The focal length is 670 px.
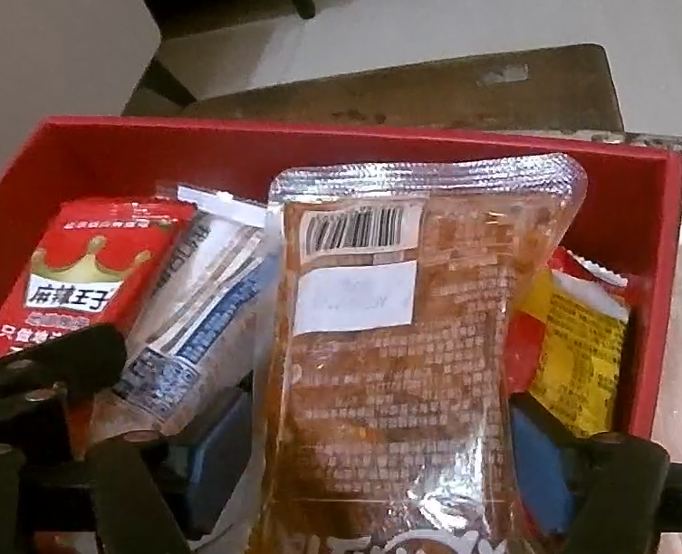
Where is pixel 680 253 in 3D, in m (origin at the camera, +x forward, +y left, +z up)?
(0.244, -0.134, 0.009)

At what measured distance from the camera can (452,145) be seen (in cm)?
21.9

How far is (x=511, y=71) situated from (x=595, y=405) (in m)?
0.251

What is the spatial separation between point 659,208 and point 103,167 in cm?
25.4

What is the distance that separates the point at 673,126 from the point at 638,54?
0.121 m

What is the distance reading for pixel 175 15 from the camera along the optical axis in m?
1.008

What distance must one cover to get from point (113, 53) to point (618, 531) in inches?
29.23

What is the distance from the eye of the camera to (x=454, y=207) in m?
0.153

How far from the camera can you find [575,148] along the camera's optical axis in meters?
0.201

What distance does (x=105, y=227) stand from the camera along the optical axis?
0.249 m

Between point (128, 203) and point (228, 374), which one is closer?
point (228, 374)

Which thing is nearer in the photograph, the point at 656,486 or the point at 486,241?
the point at 656,486

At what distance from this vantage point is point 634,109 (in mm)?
656

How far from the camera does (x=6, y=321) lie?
0.220m

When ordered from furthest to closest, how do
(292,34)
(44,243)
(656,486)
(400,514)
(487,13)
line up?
1. (292,34)
2. (487,13)
3. (44,243)
4. (400,514)
5. (656,486)

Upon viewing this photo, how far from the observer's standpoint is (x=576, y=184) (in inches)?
5.94

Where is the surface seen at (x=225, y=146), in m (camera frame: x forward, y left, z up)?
(0.268, 0.047, 0.053)

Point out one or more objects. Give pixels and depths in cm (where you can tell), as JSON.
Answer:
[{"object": "yellow packet", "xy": [571, 354], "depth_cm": 18.6}, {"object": "clear brown snack pouch", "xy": [390, 363]}]
